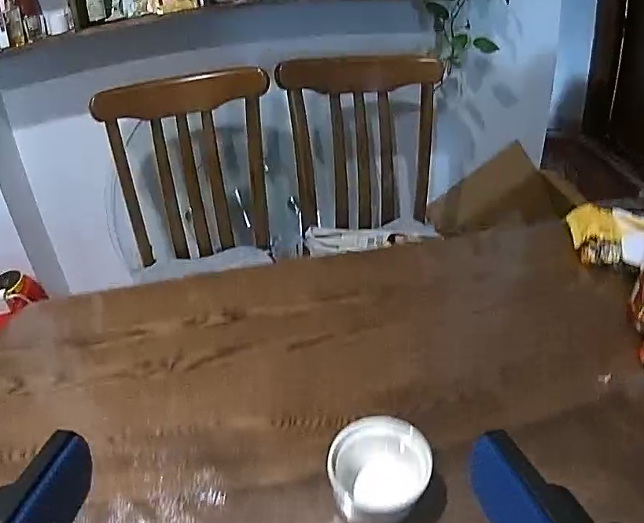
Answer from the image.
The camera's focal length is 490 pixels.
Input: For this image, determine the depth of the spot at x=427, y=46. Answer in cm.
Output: About 130 cm.
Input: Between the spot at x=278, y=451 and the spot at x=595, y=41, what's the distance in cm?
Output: About 361 cm.
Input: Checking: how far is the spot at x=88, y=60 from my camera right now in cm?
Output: About 113 cm.
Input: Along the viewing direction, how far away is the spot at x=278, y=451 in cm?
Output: About 43 cm.
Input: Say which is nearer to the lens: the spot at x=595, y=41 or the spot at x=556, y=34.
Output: The spot at x=556, y=34.
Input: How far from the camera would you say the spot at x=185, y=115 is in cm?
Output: About 112 cm.
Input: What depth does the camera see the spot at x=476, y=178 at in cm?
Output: About 160 cm.
